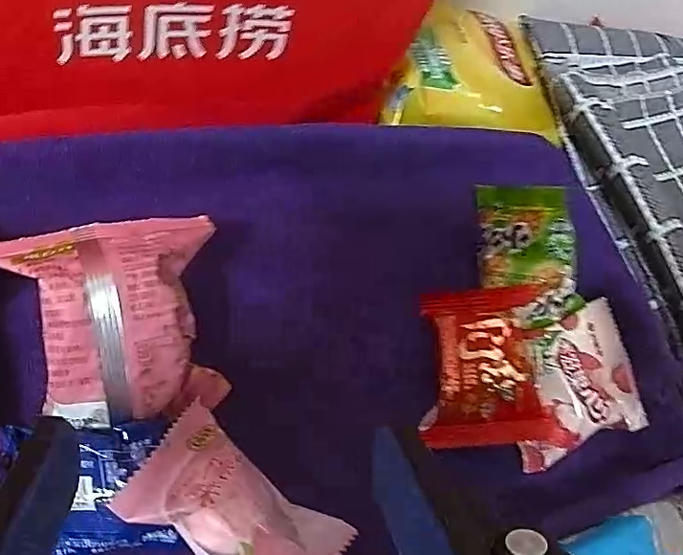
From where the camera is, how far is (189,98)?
24.4 cm

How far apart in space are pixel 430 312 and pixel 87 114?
0.579ft

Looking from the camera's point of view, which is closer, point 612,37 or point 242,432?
point 242,432

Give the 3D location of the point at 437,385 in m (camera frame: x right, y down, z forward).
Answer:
(0.044, 0.048, 0.260)

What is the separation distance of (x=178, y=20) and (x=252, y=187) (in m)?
0.09

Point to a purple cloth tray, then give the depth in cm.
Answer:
[333,188], 29.6 cm

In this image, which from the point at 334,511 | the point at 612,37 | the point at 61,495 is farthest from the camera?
the point at 612,37

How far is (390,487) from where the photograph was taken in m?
0.10

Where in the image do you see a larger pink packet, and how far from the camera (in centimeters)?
[113, 322], 17.3 centimeters

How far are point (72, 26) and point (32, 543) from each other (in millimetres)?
190

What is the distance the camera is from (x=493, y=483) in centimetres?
24.4

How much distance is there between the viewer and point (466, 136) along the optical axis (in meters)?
0.32

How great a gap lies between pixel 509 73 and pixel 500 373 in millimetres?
207

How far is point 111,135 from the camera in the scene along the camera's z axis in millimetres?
240

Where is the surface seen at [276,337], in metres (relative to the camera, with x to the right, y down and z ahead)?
(-0.027, 0.026, 0.250)

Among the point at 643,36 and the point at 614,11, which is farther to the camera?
the point at 614,11

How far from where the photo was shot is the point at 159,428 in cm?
18.5

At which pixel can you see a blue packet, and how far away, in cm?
(94, 499), 17.1 cm

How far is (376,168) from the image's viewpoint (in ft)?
0.99

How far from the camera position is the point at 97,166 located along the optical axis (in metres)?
0.24
